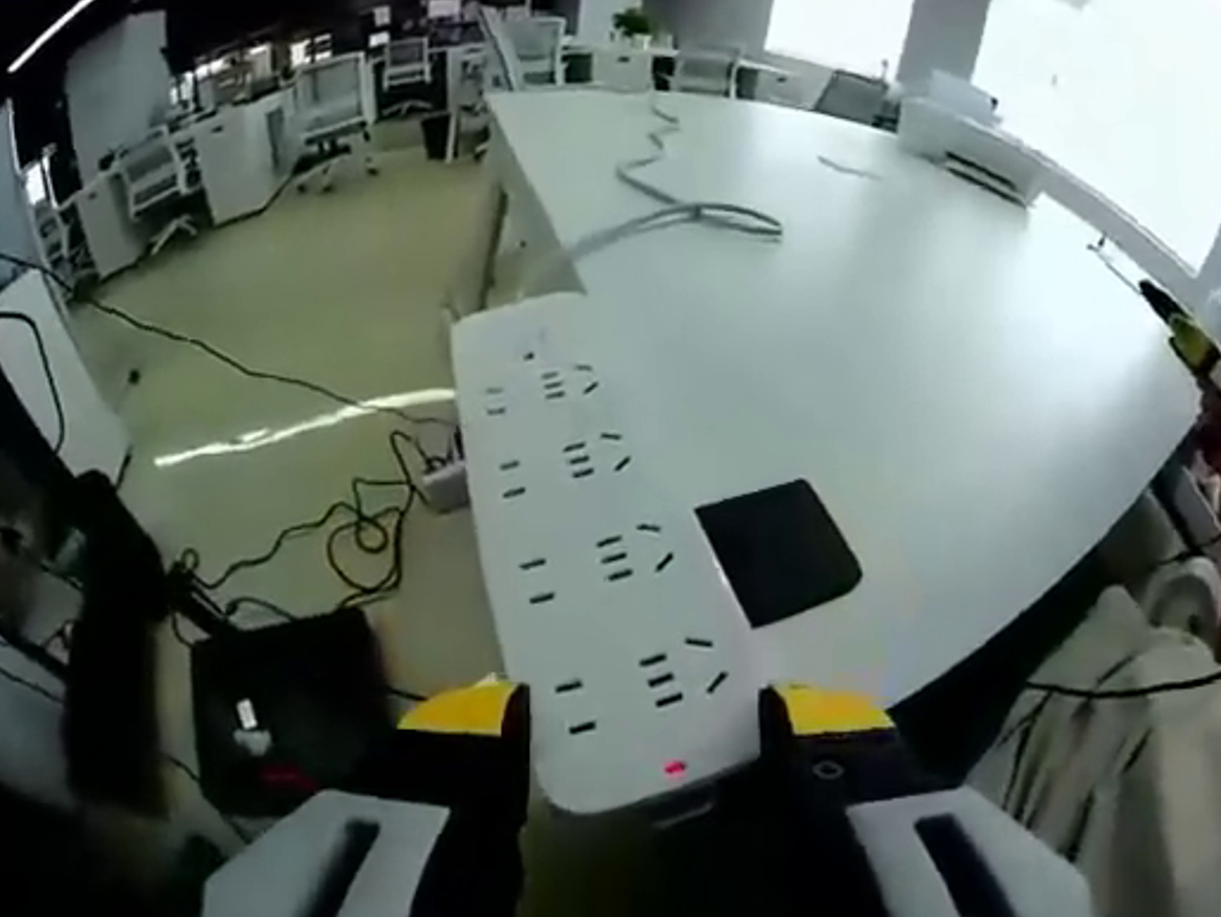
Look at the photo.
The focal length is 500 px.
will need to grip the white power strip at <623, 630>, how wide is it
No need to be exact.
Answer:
7 cm.
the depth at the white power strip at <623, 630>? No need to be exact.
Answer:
14 cm.
